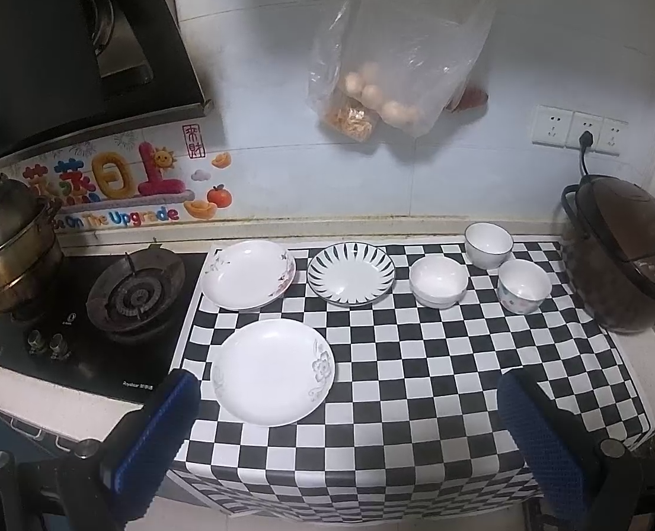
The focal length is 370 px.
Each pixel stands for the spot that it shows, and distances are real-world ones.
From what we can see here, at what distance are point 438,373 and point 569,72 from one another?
0.635 meters

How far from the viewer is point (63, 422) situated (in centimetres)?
49.3

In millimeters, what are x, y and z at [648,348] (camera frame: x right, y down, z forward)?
(666, 176, 514)

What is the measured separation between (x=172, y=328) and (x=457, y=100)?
0.665 meters

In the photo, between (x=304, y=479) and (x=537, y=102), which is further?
(x=537, y=102)

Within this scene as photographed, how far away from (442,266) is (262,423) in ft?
1.472

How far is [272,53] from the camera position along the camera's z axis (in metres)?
0.563

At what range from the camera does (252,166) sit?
73.1cm

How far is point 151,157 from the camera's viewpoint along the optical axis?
0.716m

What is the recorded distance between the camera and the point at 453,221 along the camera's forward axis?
795mm

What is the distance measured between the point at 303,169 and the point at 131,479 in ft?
2.335

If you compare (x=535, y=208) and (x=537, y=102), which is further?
(x=535, y=208)

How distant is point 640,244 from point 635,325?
165mm

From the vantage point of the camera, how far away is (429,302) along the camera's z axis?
2.077ft

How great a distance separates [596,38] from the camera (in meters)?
0.452

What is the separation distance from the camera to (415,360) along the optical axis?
578 millimetres

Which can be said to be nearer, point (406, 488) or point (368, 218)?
point (406, 488)

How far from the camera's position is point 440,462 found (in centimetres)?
44.2

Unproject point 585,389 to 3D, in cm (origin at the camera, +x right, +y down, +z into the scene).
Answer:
(45.0, 22.1, 48.6)

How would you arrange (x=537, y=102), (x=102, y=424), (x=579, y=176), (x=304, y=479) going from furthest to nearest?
(x=579, y=176) > (x=537, y=102) > (x=102, y=424) > (x=304, y=479)

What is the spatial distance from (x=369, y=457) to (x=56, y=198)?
99.4 cm

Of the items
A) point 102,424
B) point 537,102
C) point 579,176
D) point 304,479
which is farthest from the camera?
point 579,176

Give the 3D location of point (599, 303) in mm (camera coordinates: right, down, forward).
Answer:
(517, 75, 543)
